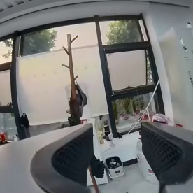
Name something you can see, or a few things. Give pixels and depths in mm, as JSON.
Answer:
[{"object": "stand", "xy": [72, 78], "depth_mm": 839}]

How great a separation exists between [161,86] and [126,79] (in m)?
0.642

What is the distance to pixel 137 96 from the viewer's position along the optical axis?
6.082ft

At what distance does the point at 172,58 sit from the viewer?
112.3 centimetres

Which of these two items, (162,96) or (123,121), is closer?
(162,96)

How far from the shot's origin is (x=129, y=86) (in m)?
1.809

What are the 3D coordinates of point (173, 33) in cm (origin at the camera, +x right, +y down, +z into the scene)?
(96.9, -78.4, 95.3)

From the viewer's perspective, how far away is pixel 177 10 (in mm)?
1283

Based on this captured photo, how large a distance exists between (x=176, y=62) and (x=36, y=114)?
2356 millimetres

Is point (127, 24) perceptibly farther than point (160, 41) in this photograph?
Yes

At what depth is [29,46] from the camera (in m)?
1.812

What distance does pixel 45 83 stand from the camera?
5.923ft

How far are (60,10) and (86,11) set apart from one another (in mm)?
462

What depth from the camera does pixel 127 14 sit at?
5.238 feet

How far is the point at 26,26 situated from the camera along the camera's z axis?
163.4cm

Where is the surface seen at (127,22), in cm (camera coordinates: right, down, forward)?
(57.0, -143.2, 165.9)

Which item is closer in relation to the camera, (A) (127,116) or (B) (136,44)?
(B) (136,44)

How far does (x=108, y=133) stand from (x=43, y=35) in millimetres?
2121
